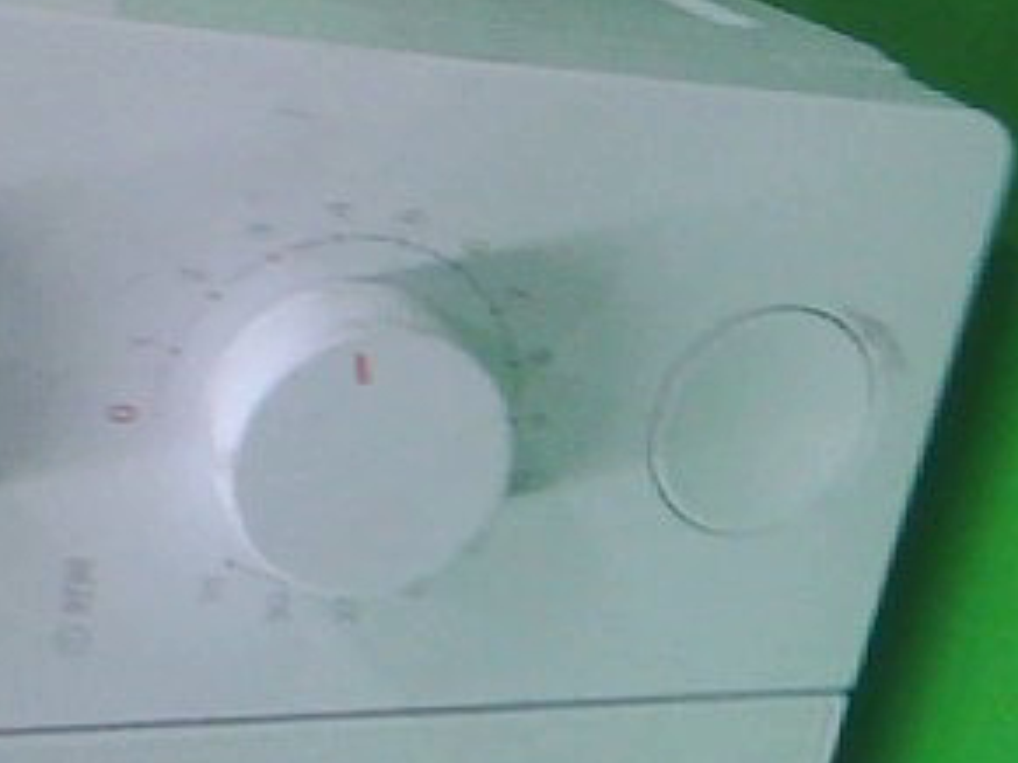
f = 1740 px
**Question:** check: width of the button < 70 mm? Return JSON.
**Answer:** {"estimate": true}

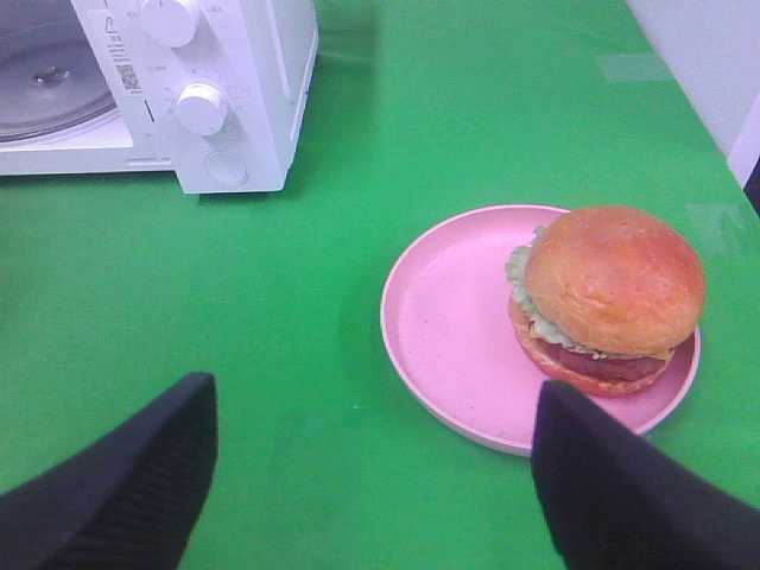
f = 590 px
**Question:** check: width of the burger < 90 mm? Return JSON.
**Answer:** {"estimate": false}

